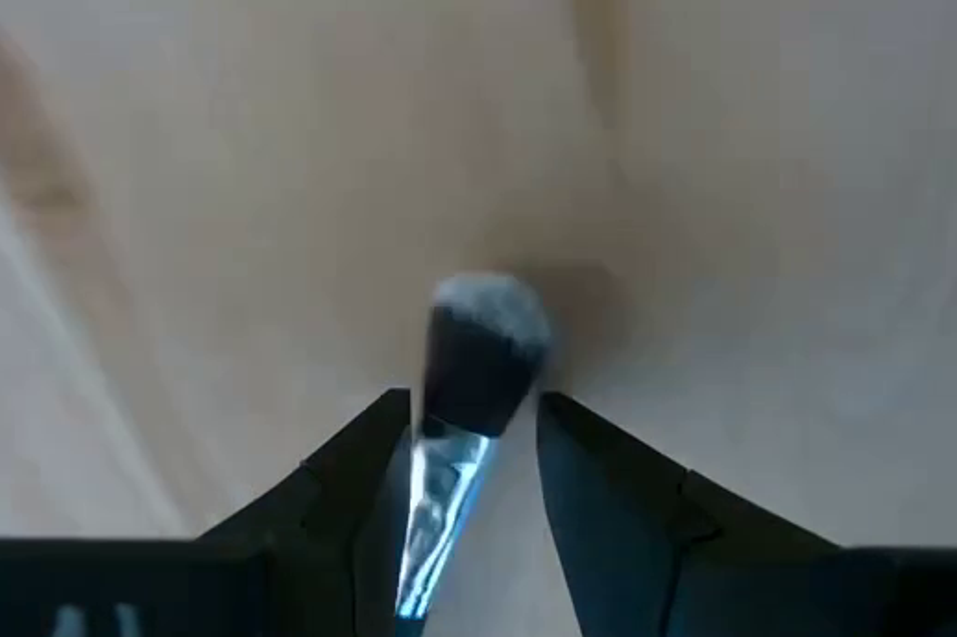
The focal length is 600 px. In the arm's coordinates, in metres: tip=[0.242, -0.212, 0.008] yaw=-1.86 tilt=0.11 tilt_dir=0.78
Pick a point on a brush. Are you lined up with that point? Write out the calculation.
Brush: pixel (470, 351)
Spot straight below the gripper: (484, 414)
Gap right in the picture ~ -0.003 m
Gap up in the picture ~ 0.013 m
Picture right, in the arm's axes = (cos(yaw), sin(yaw)) = (cos(-1.86), sin(-1.86)) = (-0.285, -0.958)
Picture up, in the arm's axes = (-sin(yaw), cos(yaw)) = (0.958, -0.285)
Move = gap right * picture right + gap up * picture up = -0.003 * (-0.285, -0.958) + 0.013 * (0.958, -0.285) = (0.013, -0.001) m
Goal = tip + move = (0.242, -0.212) + (0.013, -0.001) = (0.255, -0.213) m
Distance to move = sqrt(0.013**2 + (-0.001)**2) = 0.013 m
Lined up (within 0.02 m)? 0.013 < 0.02, so yes
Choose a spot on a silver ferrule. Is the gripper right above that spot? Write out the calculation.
Silver ferrule: pixel (448, 480)
Spot straight below the gripper: (484, 414)
Gap right in the picture ~ -0.007 m
Gap up in the picture ~ -0.015 m
Picture right, in the arm's axes = (cos(yaw), sin(yaw)) = (cos(-1.86), sin(-1.86)) = (-0.285, -0.958)
Picture up, in the arm's axes = (-sin(yaw), cos(yaw)) = (0.958, -0.285)
Move = gap right * picture right + gap up * picture up = -0.007 * (-0.285, -0.958) + (-0.015) * (0.958, -0.285) = (-0.012, 0.011) m
Goal = tip + move = (0.242, -0.212) + (-0.012, 0.011) = (0.230, -0.201) m
Distance to move = sqrt((-0.012)**2 + 0.011**2) = 0.016 m
Lined up (within 0.02 m)? 0.016 < 0.02, so yes
